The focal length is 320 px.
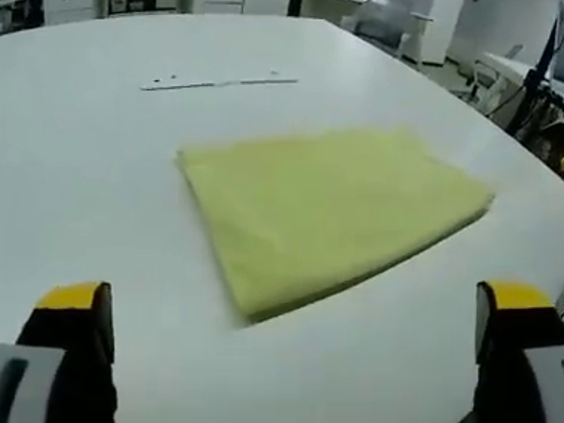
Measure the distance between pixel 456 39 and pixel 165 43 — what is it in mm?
5062

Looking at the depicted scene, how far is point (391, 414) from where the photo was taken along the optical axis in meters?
0.186

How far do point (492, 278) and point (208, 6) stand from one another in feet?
8.024

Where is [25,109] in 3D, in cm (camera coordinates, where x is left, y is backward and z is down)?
(43.0, -37.0, -14.4)

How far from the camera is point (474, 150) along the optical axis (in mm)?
489

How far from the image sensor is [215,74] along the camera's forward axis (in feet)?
1.752

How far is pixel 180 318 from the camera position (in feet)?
0.730

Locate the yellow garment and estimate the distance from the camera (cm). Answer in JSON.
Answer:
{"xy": [333, 210], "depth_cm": 32.7}

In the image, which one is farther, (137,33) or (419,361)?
(137,33)

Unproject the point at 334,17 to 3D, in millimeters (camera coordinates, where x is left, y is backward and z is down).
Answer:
(-577, -2904, -2096)

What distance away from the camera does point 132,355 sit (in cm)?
19.3

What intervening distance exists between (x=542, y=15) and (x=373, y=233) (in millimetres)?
4862

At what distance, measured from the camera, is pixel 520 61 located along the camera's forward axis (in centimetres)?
217.2

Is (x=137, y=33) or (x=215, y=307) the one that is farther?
(x=137, y=33)

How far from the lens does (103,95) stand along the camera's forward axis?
1.406ft

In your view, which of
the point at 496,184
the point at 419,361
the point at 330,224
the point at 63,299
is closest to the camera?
the point at 63,299

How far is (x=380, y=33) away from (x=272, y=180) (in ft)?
9.161

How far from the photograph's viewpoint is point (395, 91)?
0.623 metres
